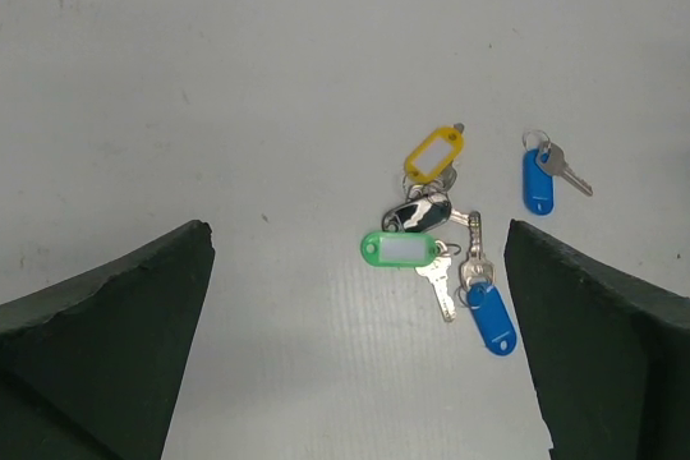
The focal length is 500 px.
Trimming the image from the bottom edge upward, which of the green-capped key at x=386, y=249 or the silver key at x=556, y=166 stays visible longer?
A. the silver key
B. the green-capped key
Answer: A
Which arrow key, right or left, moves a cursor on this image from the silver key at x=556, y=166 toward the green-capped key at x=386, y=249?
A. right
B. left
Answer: B
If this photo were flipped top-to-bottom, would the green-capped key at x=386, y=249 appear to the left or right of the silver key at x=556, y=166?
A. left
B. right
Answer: A
